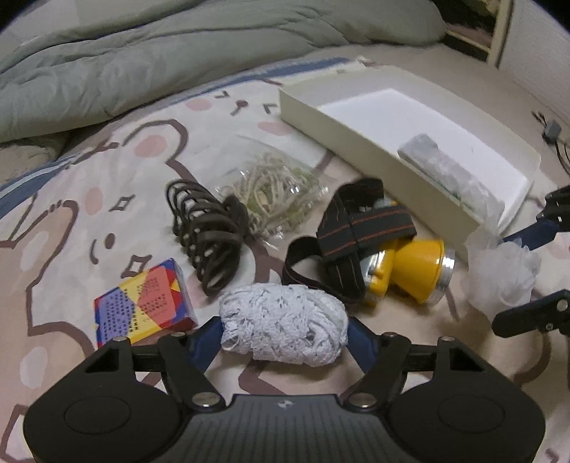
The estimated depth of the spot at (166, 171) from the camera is 28.3 centimeters.
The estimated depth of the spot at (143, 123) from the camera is 31.6 centimeters.
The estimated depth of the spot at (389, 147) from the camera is 29.6 centimeters.
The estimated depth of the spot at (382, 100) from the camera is 37.5 centimeters.
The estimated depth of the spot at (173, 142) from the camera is 30.6 centimeters.
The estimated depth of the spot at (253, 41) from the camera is 46.8 centimeters.
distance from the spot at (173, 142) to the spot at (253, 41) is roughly 40.3 centimeters
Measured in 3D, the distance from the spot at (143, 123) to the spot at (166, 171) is 12.4 centimeters.
